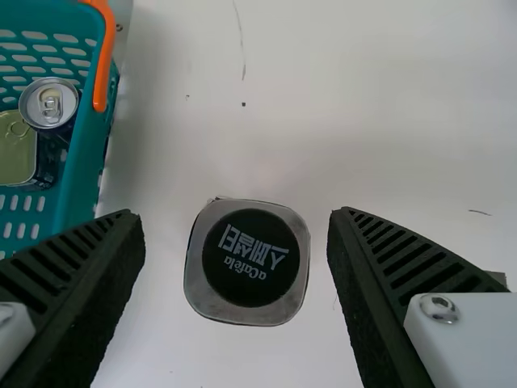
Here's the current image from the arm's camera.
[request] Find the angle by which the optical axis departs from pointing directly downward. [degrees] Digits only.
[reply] 14
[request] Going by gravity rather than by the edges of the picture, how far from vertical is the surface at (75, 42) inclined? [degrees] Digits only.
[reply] 7
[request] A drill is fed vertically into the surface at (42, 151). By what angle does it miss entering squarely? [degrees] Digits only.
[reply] 88
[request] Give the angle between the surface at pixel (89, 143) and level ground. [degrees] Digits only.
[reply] 81
